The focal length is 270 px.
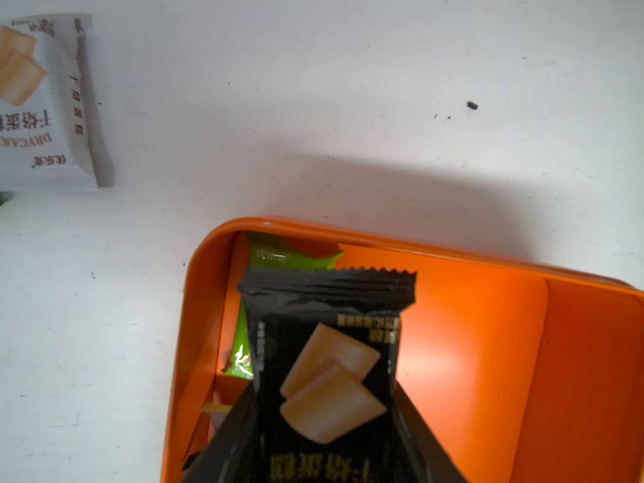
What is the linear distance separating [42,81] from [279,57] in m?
0.114

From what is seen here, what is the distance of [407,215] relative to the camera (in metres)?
0.151

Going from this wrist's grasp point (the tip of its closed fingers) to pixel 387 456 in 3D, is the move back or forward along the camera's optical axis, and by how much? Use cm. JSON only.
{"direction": "back", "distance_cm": 2.4}

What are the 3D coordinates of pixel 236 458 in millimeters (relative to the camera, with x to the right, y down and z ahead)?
(-20, 48, 65)

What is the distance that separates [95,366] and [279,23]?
0.205 meters

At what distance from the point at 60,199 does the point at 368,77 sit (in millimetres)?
178

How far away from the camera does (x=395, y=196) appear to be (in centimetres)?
15.0

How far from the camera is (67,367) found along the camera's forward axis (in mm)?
156

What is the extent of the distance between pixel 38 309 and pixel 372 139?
0.205 meters

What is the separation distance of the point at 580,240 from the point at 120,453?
0.955ft

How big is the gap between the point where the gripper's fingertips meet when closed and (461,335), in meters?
0.101

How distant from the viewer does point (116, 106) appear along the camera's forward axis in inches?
5.71

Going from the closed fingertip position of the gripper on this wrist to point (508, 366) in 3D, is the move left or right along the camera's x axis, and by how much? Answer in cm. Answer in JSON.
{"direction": "right", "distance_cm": 10.9}

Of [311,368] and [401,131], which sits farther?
[401,131]

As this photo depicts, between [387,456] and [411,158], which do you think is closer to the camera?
[387,456]

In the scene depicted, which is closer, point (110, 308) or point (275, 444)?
point (275, 444)

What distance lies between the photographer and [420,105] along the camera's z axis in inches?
5.74

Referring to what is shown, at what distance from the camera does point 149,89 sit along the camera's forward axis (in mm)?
144

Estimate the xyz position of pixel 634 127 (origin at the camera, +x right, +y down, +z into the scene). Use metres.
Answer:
(0.176, -0.060, 0.148)

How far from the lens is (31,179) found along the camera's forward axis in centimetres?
13.7

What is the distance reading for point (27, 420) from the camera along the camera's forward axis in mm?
159

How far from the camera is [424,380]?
16.0 centimetres

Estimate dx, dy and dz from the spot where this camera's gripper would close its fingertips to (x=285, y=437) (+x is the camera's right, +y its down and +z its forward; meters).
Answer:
(-0.010, -0.001, -0.025)

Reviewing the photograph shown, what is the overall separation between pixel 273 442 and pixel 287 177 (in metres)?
0.113

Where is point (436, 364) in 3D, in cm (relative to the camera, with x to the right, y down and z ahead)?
(6.7, 6.7, 15.9)
